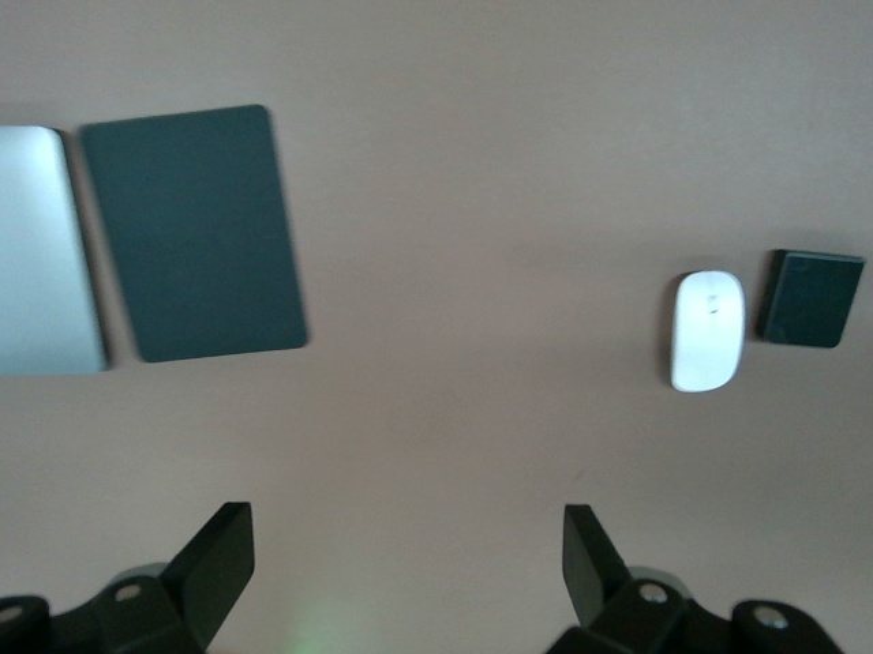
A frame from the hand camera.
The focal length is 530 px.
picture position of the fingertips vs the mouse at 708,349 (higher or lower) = Lower.
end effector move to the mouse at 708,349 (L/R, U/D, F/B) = Right by 25 cm, up by 2 cm and forward by 31 cm.
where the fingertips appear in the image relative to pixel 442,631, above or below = Above.
